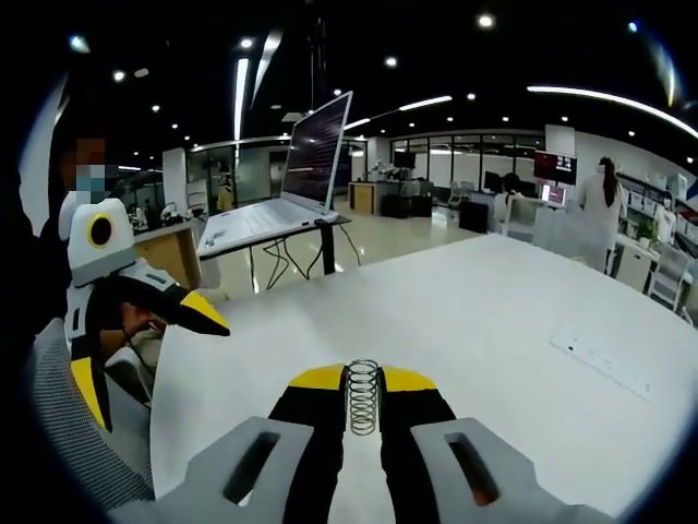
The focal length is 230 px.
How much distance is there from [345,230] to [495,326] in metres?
3.678

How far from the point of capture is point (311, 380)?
8.8cm

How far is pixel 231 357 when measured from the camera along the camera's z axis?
27.7cm

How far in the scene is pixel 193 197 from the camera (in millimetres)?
4848

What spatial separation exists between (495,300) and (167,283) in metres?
0.521

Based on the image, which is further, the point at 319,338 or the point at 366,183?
the point at 366,183

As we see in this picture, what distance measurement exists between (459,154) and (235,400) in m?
6.239

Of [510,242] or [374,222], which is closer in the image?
[510,242]

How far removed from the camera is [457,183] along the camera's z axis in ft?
16.794

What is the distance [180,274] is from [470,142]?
6241 mm

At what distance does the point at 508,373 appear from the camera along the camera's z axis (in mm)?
238

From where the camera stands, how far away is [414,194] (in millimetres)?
5155

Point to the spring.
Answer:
[362, 394]

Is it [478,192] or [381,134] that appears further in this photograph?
[381,134]

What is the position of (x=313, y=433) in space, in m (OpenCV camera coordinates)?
(-0.013, 0.049, 0.054)

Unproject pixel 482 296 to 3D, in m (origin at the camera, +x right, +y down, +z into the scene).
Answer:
(0.259, 0.061, 0.430)

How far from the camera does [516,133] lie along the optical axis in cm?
399.2

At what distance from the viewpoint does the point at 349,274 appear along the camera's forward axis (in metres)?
0.539
